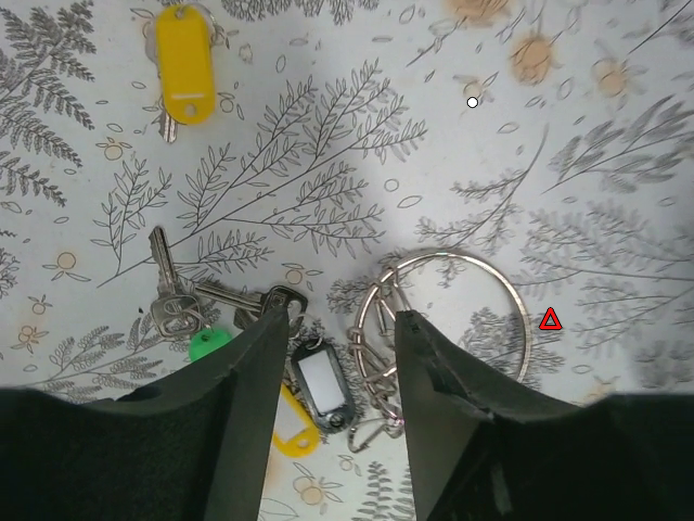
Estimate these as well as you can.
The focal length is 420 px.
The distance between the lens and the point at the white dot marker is 190 millimetres.
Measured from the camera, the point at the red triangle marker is 205 millimetres away.
